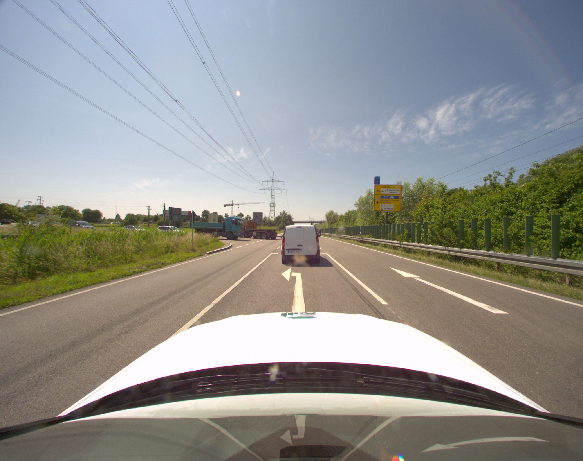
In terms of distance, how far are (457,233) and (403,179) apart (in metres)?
11.9

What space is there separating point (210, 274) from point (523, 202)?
42.8 ft

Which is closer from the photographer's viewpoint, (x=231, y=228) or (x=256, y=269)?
(x=256, y=269)

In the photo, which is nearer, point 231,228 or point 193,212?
point 193,212

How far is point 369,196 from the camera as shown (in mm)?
29839

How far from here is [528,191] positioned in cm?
953

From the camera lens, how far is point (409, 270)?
7990 millimetres

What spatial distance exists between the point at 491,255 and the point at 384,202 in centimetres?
1357

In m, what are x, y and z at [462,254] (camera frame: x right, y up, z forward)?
(6.73, -1.00, 8.80)

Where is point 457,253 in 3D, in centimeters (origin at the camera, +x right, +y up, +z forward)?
(677, -100, 915)

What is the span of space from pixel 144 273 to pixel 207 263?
8.62ft

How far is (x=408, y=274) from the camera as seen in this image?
23.9 ft

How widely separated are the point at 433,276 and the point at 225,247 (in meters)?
14.9

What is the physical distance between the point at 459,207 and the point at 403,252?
4.98 metres

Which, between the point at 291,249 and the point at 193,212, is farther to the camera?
the point at 193,212

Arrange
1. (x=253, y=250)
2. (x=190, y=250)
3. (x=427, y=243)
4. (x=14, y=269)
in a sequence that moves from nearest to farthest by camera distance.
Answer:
(x=14, y=269)
(x=427, y=243)
(x=190, y=250)
(x=253, y=250)

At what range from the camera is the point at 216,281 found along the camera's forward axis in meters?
6.67

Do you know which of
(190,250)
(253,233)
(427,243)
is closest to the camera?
(427,243)

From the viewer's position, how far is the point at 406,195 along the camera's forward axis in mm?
22214

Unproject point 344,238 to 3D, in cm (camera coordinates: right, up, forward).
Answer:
(714, -141, 3180)

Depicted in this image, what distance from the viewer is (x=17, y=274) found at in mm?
6522

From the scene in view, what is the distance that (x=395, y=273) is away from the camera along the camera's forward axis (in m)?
7.44

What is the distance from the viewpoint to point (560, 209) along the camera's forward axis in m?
8.09
